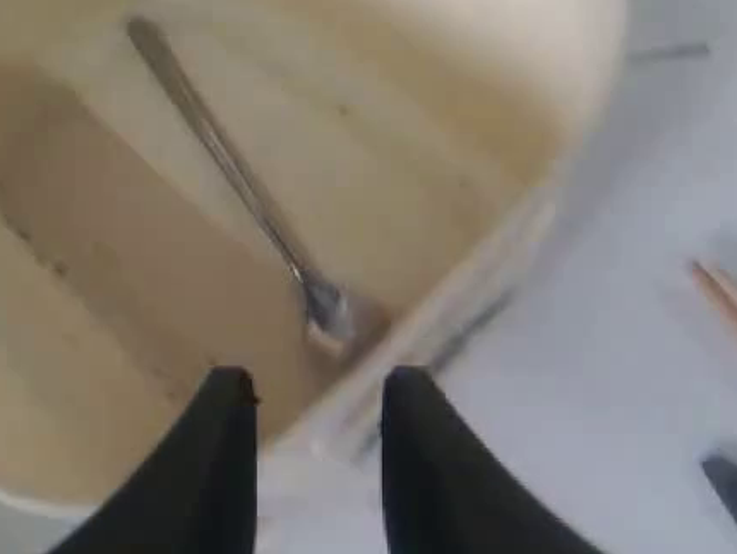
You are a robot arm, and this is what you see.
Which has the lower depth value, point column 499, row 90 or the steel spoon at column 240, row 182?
Point column 499, row 90
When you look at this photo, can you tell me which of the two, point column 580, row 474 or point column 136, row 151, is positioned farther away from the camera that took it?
Point column 136, row 151
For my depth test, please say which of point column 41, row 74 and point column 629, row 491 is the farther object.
Point column 41, row 74
